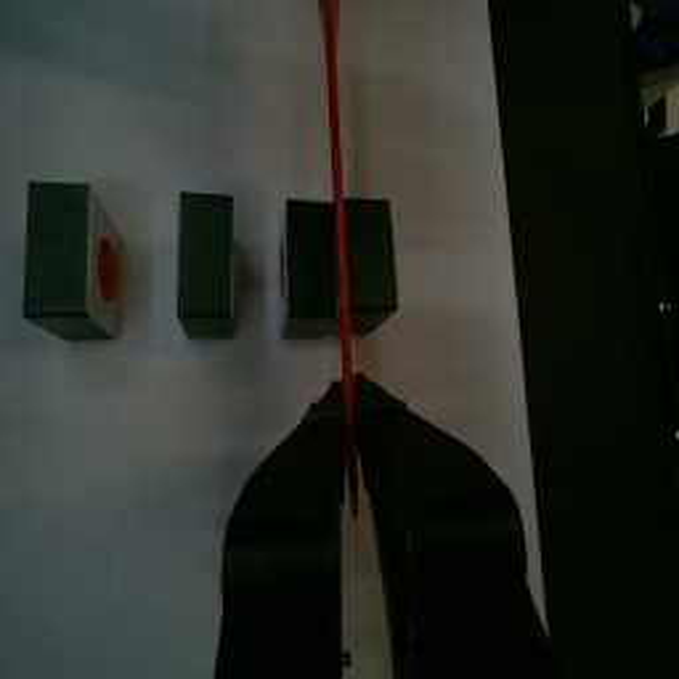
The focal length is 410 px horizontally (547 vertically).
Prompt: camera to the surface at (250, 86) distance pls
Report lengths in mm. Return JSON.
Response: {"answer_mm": 178}

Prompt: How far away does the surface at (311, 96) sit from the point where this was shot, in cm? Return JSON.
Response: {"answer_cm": 18.2}

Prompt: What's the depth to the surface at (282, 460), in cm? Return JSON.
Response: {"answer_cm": 9.1}

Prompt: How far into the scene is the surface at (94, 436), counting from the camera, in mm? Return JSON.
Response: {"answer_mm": 149}

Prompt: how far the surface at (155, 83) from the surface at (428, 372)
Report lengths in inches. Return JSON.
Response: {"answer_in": 5.8}

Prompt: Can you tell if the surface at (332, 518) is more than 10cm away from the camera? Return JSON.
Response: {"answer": false}

